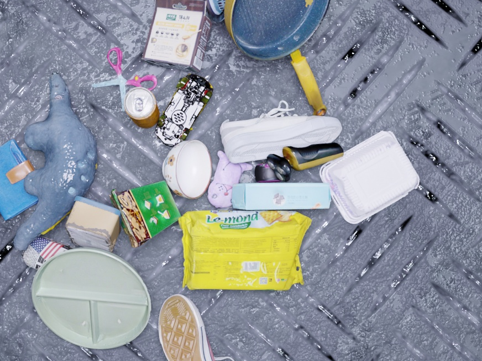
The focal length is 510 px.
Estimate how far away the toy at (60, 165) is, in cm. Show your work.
Opposite edges: (56, 73), (39, 235)
Physical size ≈ 31.5 cm
Apparent size = √((56 - 39)² + (235 - 73)²) = 163 px
Depth = focal length × physical size / apparent size = 510 × 31.5 / 163 = 98.6 cm
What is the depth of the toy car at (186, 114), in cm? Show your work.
Opposite edges: (204, 77), (164, 144)
Physical size ≈ 15.4 cm
Apparent size = √((204 - 164)² + (144 - 77)²) = 78 px
Depth = focal length × physical size / apparent size = 510 × 15.4 / 78 = 100.7 cm
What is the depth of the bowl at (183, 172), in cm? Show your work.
Opposite edges: (190, 140), (190, 198)
Physical size ≈ 11.4 cm
Apparent size = 198 - 140 = 58 px
Depth = focal length × physical size / apparent size = 510 × 11.4 / 58 = 100.2 cm
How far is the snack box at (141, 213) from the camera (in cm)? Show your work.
Opposite edges: (113, 190), (137, 246)
Physical size ≈ 11.9 cm
Apparent size = √((137 - 113)² + (246 - 190)²) = 61 px
Depth = focal length × physical size / apparent size = 510 × 11.9 / 61 = 99.5 cm
